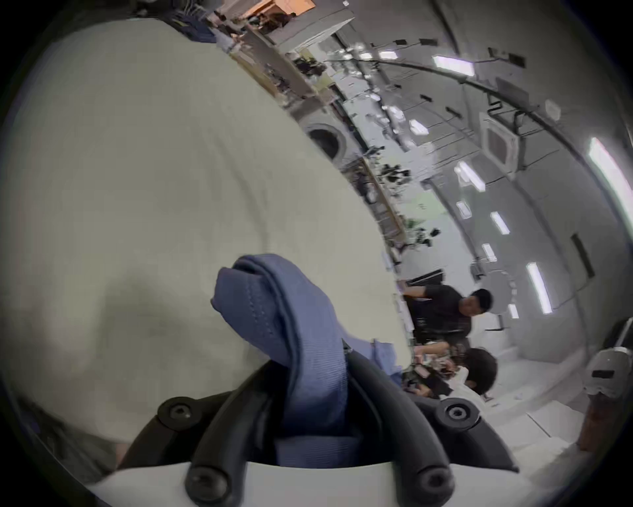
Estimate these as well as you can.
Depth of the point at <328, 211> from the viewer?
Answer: 635 mm
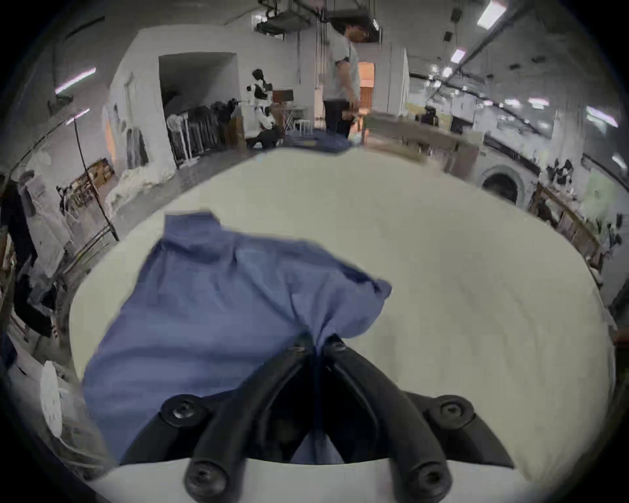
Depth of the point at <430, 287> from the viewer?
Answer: 217 mm
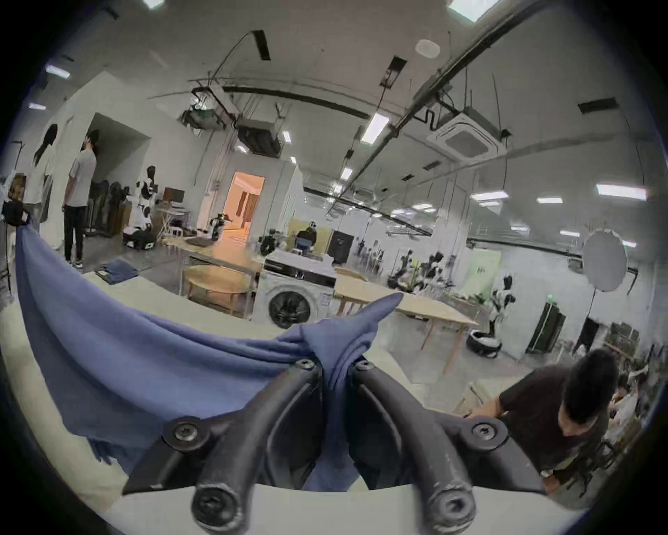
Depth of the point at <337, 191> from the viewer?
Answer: 8193 mm
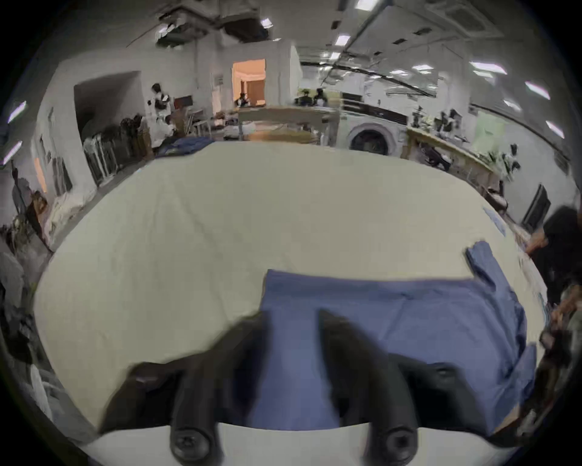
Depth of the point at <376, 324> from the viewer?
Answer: 136 mm
